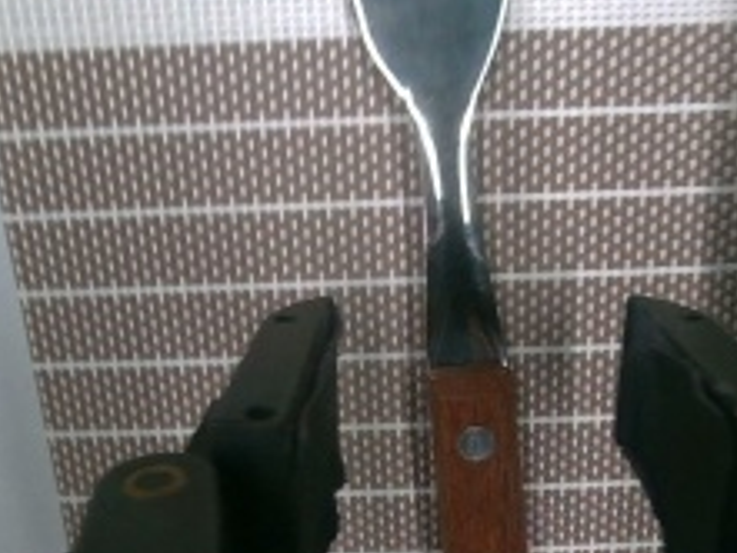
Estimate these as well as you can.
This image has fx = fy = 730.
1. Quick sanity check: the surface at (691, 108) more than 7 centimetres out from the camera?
yes
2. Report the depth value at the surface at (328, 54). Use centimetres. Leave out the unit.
11.2
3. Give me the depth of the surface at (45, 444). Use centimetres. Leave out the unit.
13.3
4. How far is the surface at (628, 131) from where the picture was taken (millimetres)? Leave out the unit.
112
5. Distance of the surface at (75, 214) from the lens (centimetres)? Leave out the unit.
12.1
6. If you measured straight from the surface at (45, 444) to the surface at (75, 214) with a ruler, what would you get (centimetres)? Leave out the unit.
4.3
